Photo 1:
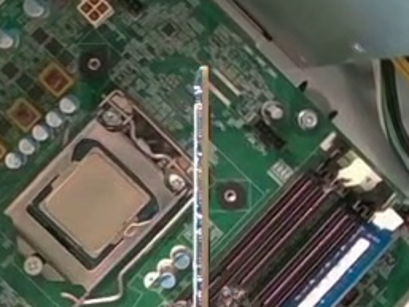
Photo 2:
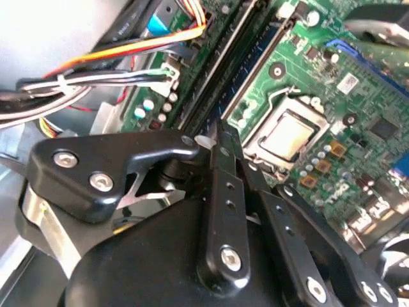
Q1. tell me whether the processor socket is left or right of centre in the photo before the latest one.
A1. left

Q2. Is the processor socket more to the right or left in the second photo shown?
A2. right

